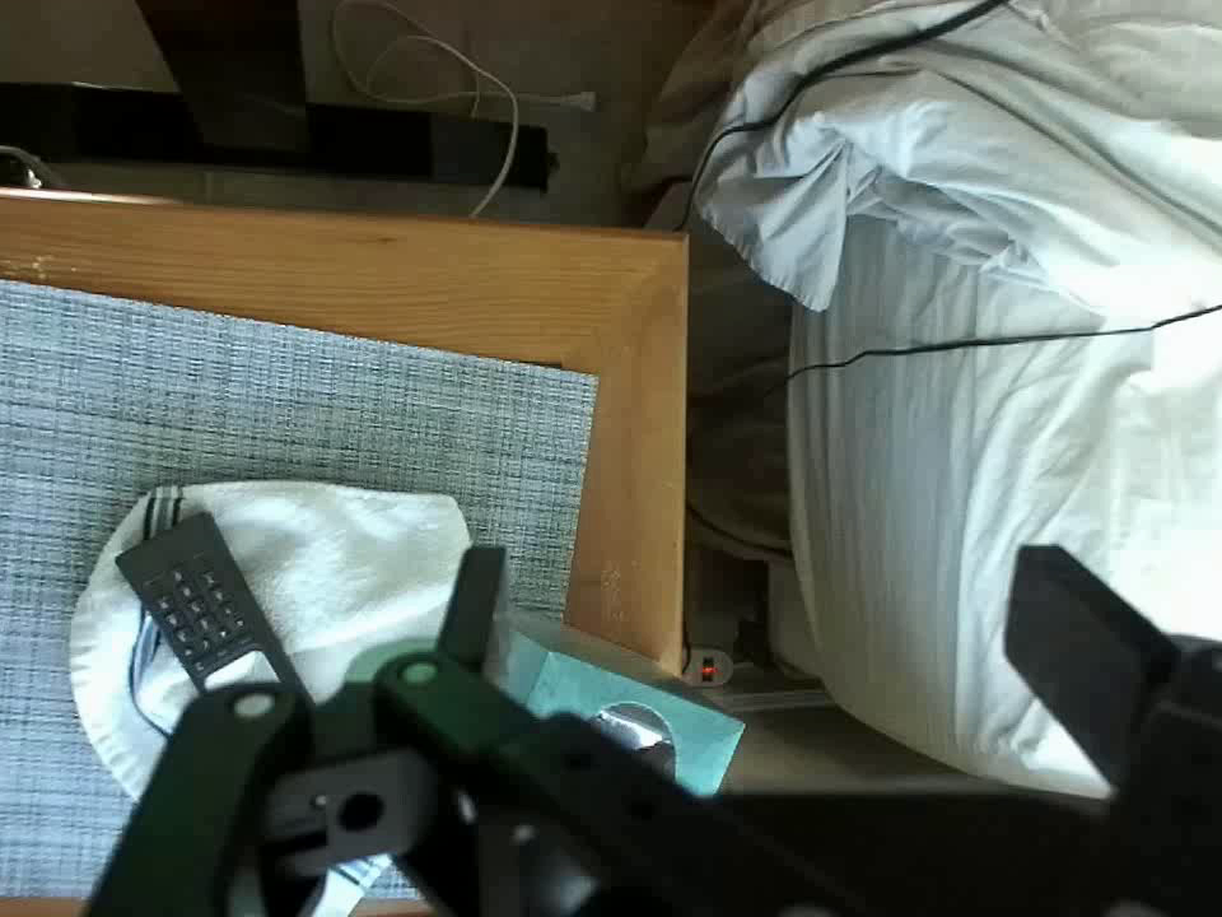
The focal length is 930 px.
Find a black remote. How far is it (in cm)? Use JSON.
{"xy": [181, 571], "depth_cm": 48.6}
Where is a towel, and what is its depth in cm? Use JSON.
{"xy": [345, 552], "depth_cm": 51.4}
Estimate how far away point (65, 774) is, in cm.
51.3
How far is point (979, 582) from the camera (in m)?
0.718
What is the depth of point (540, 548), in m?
0.574
